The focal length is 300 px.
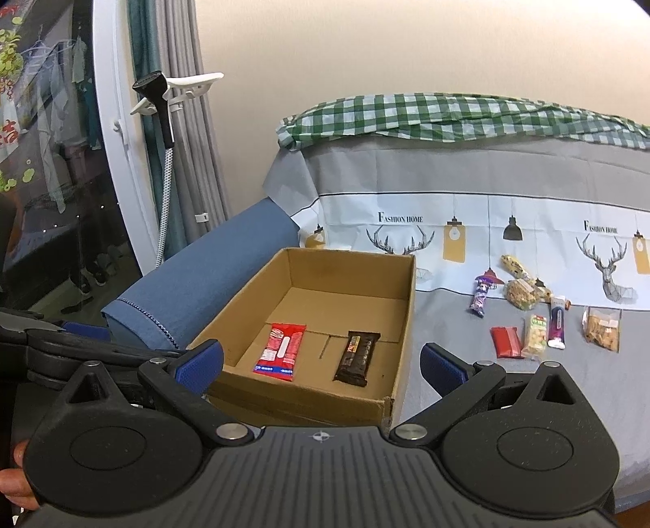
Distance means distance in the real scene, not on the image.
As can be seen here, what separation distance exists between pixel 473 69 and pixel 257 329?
3.152 feet

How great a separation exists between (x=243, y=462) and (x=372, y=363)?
0.44m

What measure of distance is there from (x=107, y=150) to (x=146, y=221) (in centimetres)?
35.8

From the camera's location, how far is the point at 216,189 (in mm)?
1184

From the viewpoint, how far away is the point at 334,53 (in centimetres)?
83.6

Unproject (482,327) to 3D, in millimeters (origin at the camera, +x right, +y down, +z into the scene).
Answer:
(314, 109, 532)

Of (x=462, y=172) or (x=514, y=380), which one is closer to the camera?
(x=514, y=380)

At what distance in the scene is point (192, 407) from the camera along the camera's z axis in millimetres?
65

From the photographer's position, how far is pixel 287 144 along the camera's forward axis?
2.701 ft

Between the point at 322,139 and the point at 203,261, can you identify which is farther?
the point at 322,139

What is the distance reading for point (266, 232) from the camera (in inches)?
28.42

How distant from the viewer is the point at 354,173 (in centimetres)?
82.5

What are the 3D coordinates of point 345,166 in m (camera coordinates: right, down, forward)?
(0.065, -0.298, 0.825)

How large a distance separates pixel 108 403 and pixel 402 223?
2.695 feet

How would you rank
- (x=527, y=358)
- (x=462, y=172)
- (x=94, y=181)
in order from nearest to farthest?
1. (x=527, y=358)
2. (x=462, y=172)
3. (x=94, y=181)

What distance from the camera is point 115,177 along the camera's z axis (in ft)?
3.20

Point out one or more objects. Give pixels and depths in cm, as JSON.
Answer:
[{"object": "red pack", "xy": [506, 342], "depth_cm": 47.3}, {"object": "purple stick", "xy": [481, 296], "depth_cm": 58.6}]

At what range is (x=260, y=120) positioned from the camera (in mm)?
1040
